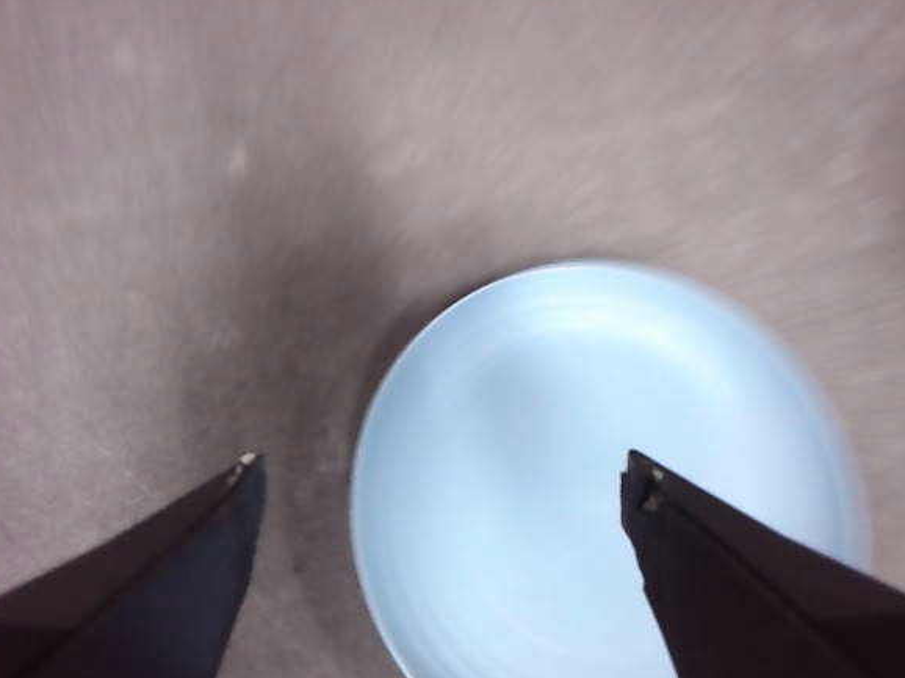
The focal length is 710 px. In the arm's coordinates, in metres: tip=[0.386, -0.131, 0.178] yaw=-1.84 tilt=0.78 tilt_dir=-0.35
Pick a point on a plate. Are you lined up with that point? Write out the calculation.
Plate: pixel (500, 575)
Where the gripper would land if lowered straight down: (414, 570)
Gap right in the image ≈ 0.034 m
Gap up in the image ≈ -0.001 m
Image right, in the arm's axes = (cos(yaw), sin(yaw)) = (cos(-1.84), sin(-1.84)) = (-0.266, -0.964)
Image up, in the arm's axes = (-sin(yaw), cos(yaw)) = (0.964, -0.266)
Move = gap right * image right + gap up * image up = 0.034 * (-0.266, -0.964) + (-0.001) * (0.964, -0.266) = (-0.010, -0.033) m
New position = tip + move = (0.386, -0.131) + (-0.010, -0.033) = (0.376, -0.164) m
Length of the move = sqrt((-0.010)^2 + (-0.033)^2) = 0.034 m
Lined up (within 0.02 m)? 0.034 >= 0.02, so no
